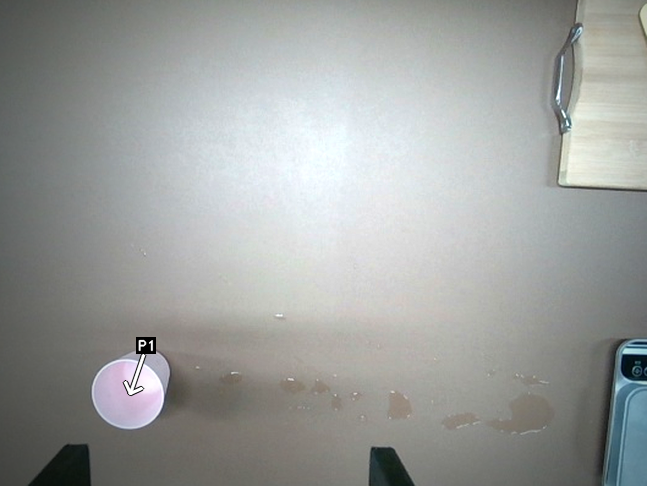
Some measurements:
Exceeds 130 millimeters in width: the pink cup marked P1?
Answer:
no
